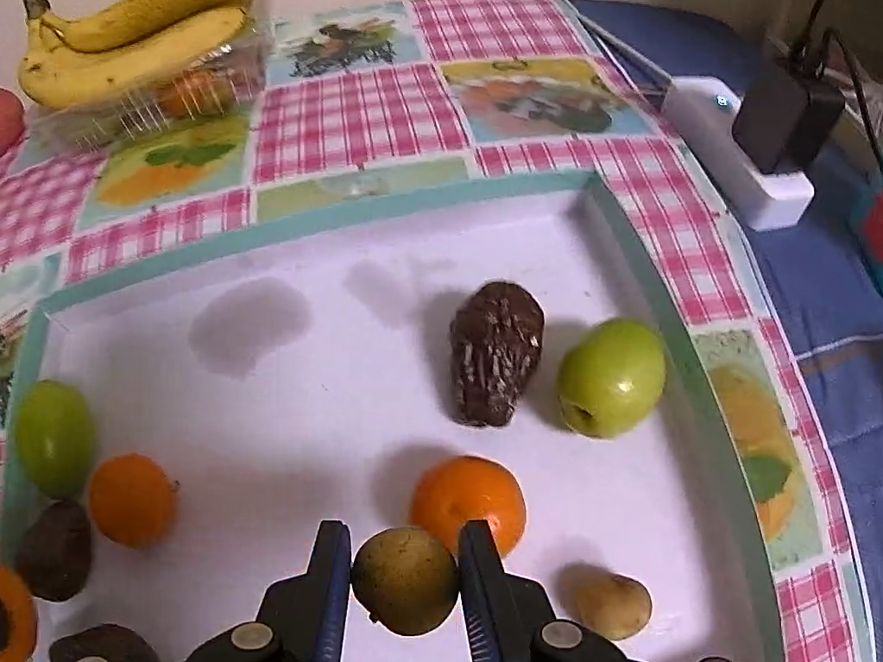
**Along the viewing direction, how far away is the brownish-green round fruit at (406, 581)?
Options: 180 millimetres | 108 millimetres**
108 millimetres

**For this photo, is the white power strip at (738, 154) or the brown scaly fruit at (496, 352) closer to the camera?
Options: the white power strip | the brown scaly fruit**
the brown scaly fruit

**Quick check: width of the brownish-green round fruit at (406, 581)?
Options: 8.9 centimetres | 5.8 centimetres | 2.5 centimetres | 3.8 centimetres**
2.5 centimetres

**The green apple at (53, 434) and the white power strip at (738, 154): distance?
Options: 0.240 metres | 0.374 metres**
0.374 metres

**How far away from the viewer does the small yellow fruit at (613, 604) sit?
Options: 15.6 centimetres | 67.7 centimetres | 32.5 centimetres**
15.6 centimetres

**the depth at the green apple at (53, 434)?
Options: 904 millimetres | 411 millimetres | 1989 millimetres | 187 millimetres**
187 millimetres

